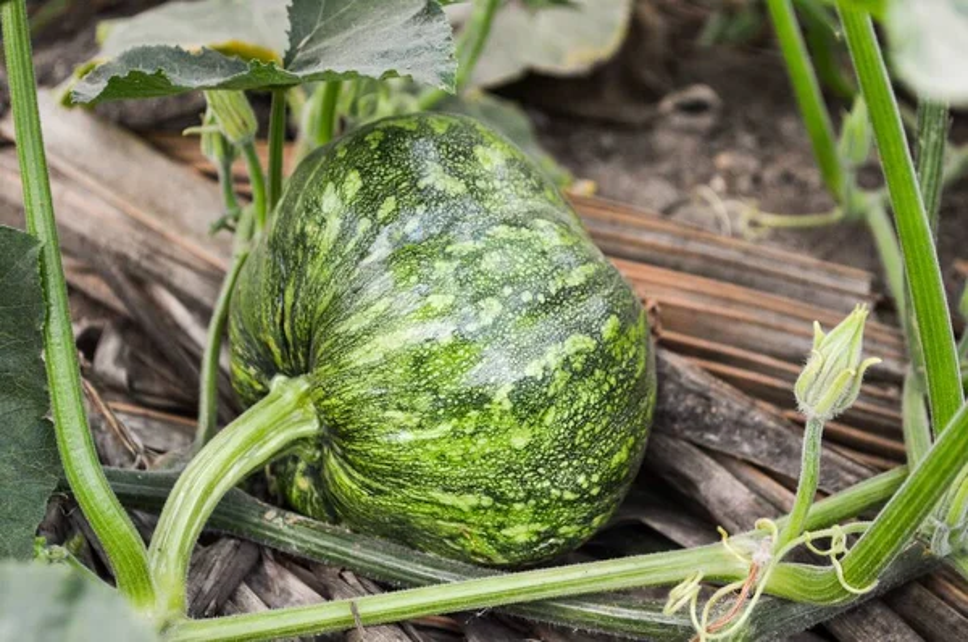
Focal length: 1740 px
Prompt: How far off is the pumpkin stem at (220, 479) from whoever took this picture in inches?
Response: 26.9 in.

Prompt: In this picture, how far from the camera is the vine stem at (220, 310) in inches?
Response: 30.9 in.

Prompt: Which is the closer of the two, the flower bud at (834, 368) or pixel (607, 494)?
Response: The flower bud at (834, 368).

Prompt: What's the straight distance from the vine stem at (220, 310) over to the flower bud at (834, 368) in inches?
Response: 11.8 in.

